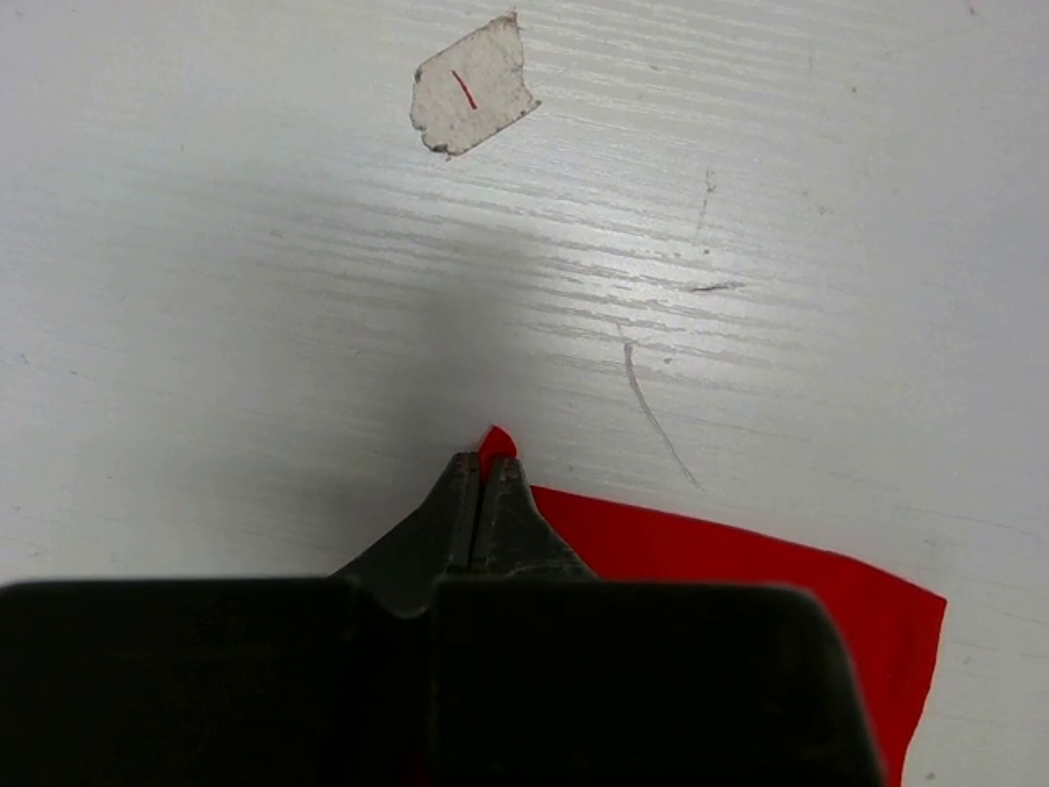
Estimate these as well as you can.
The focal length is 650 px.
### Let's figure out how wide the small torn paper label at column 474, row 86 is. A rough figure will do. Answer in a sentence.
It measures about 3 centimetres.

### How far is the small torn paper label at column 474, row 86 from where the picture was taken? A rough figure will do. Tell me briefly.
Looks like 14 centimetres.

